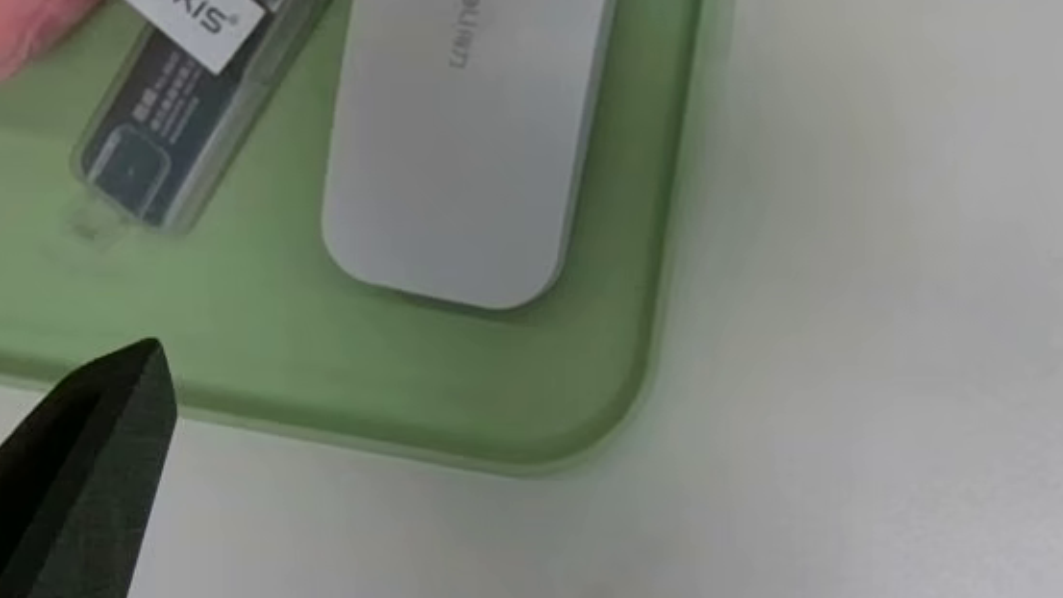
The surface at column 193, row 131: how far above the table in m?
0.016
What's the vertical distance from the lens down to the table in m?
0.322
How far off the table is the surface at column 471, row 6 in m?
0.034
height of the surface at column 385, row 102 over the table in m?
0.032
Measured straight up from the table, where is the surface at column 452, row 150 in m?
0.031
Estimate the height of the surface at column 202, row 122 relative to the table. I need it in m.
0.016
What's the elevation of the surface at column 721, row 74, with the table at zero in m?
0.000
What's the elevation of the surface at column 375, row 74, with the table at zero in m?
0.032
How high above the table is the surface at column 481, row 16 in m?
0.034
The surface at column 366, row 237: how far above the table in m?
0.028
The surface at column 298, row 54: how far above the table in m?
0.000
